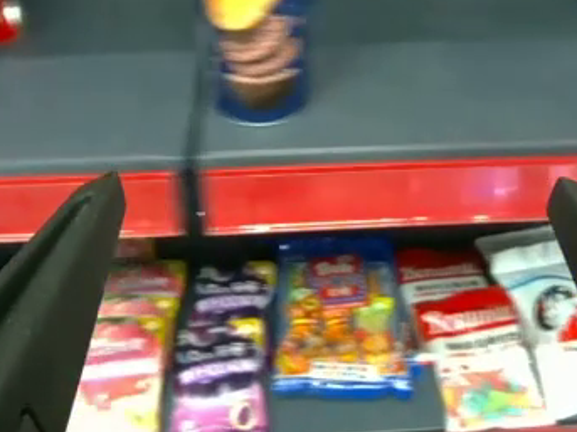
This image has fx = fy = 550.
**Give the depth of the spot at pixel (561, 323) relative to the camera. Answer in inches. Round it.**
Estimated at 27 inches.

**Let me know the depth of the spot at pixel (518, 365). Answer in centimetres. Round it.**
About 66 centimetres.

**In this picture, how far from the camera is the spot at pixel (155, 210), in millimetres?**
Maybe 337 millimetres.

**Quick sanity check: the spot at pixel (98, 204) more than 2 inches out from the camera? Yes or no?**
Yes.

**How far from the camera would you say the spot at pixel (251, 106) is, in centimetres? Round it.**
The spot at pixel (251, 106) sits about 35 centimetres away.

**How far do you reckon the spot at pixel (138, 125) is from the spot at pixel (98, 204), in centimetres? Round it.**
Best guess: 26 centimetres.

